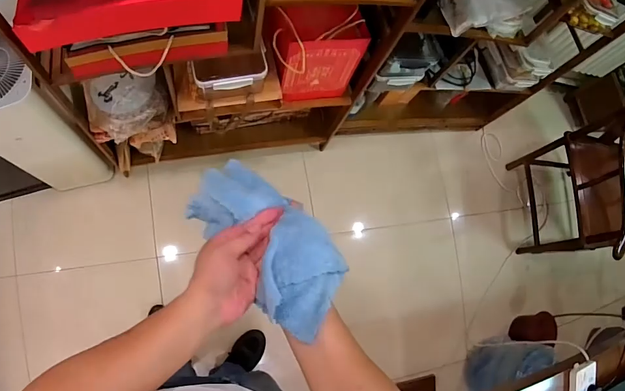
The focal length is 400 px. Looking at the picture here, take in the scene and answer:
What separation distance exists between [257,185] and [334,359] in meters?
0.242

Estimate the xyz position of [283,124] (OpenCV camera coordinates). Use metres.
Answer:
(-0.101, -0.259, 1.462)

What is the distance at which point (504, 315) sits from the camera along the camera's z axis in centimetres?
172.0

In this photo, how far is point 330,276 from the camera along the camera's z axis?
47.7cm

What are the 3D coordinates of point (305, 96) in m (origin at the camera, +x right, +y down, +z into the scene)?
(-0.012, -0.286, 1.139)

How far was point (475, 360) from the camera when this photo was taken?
61.93 inches

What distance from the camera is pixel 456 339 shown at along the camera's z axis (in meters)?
1.614

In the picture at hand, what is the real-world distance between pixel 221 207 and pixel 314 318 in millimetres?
176

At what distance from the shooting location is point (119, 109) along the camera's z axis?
3.133 ft

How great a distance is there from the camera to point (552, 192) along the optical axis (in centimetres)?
188.1

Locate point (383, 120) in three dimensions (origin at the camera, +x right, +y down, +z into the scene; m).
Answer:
(0.298, -0.307, 1.620)

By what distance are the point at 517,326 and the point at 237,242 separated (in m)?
1.727

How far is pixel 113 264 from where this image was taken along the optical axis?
1346 millimetres

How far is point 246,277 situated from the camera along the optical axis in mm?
477

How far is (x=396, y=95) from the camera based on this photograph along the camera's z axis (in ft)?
5.107

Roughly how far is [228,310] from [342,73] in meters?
0.790

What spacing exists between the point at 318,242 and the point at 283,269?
2.07 inches

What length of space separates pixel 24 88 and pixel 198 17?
455mm
